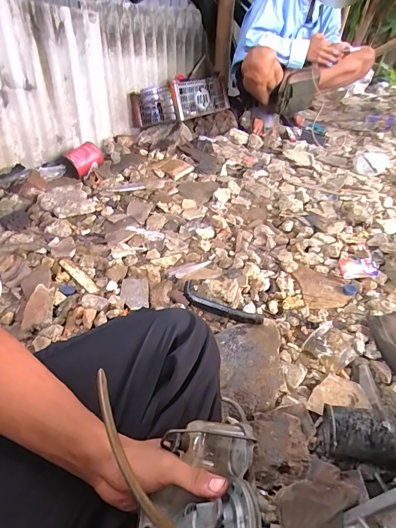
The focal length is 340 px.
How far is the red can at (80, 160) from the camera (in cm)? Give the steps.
Edges: (72, 166), (100, 149)
Real span ≈ 12.1 cm
Span in pixels = √((100 - 72)² + (166 - 149)²) = 33 px
Depth = focal length · real span / span in pixels = 340 · 12.1 / 33 = 124.7 cm
